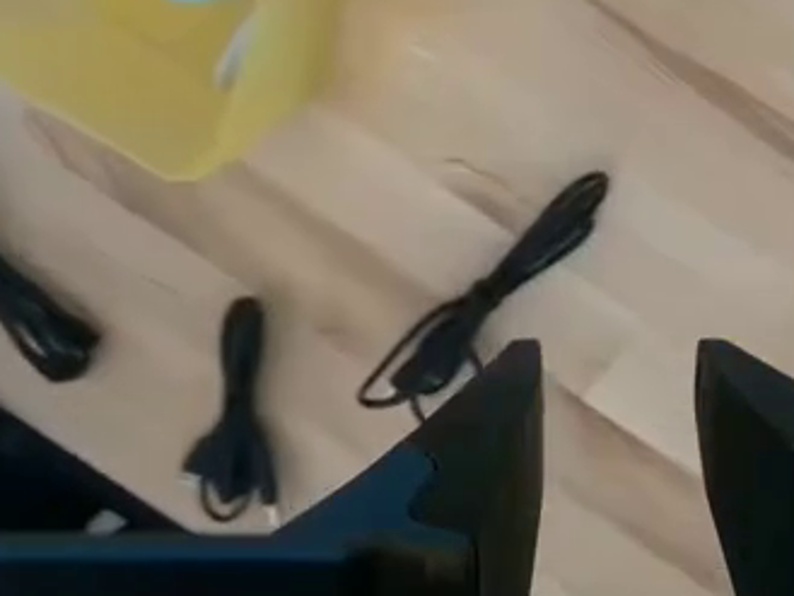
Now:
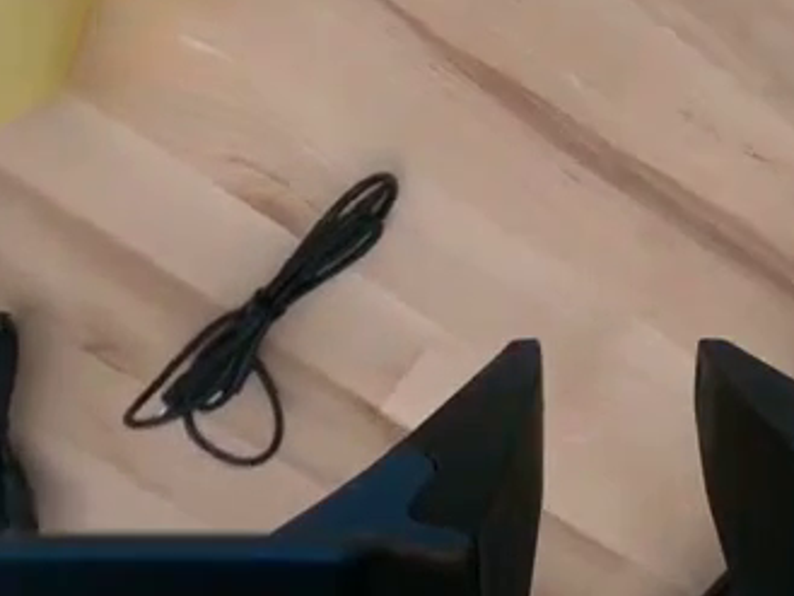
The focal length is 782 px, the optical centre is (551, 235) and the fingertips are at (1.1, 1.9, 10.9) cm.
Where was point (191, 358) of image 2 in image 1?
[414, 344]
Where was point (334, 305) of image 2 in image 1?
[544, 298]
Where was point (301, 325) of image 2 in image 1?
[513, 316]
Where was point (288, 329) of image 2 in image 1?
[501, 320]
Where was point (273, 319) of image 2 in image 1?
[490, 310]
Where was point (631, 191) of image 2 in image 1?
out of view
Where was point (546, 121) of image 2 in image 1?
[758, 120]
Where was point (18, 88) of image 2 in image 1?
[278, 99]
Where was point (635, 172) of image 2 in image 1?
out of view
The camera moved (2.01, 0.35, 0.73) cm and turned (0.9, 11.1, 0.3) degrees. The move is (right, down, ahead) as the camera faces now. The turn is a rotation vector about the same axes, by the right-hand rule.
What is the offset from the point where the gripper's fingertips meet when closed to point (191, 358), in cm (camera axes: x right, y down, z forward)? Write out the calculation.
Match in image 1: (414, 344)
Lens distortion: small
Without the rotation = (414, 344) rotated by (-0.9, -11.1, -0.3) degrees = (250, 364)
Shift in x = 250 - 191 = 59 px
Pixels from centre = 250 - 551 = -301 px
Depth = (focal length * move right - pixels from centre * move ahead) / shift = (782 * 2.01 - (-301) * 0.73) / 59 = (1571.82 - (-219.73)) / 59 = 1791.55 / 59 = 30.4 cm
Right of the camera = (x - centre x) * depth / focal length = (191 - 551) * 30.4 / 782 = -14.0 cm
Down from the camera = (y - centre y) * depth / focal length = (358 - 235) * 30.4 / 782 = 4.8 cm
Offset = (right, down, depth) - fingertips = (-14.0, 4.8, 30.4) - (1.1, 1.9, 10.9) = (-15.1, 2.9, 19.5) cm
Between the fingers? no
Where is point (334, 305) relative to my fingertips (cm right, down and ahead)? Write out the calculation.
Match in image 1: (544, 298)
Lens distortion: small
Without the rotation = (544, 298) rotated by (-0.9, -11.1, -0.3) degrees = (391, 312)
Shift in x = 391 - 334 = 57 px
Pixels from centre = 391 - 551 = -160 px
Depth = (focal length * move right - pixels from centre * move ahead) / shift = (782 * 2.01 - (-160) * 0.73) / 57 = (1571.82 - (-116.8)) / 57 = 1688.62 / 57 = 29.6 cm
Right of the camera = (x - centre x) * depth / focal length = (334 - 551) * 29.6 / 782 = -8.2 cm
Down from the camera = (y - centre y) * depth / focal length = (305 - 235) * 29.6 / 782 = 2.6 cm
Offset = (right, down, depth) - fingertips = (-8.2, 2.6, 29.6) - (1.1, 1.9, 10.9) = (-9.3, 0.7, 18.7) cm
Between the fingers? no
